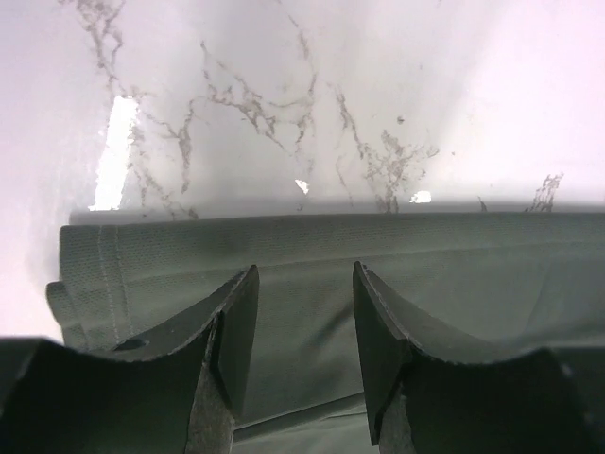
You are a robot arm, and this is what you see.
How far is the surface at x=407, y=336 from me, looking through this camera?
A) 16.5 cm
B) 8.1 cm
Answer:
B
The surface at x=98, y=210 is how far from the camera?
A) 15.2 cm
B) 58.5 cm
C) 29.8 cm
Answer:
A
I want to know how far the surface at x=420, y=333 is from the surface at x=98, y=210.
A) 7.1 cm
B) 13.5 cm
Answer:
B
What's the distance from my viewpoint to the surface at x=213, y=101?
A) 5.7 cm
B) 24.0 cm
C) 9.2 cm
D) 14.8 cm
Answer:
D
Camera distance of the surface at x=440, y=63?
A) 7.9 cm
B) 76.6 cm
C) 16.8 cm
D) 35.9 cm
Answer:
C
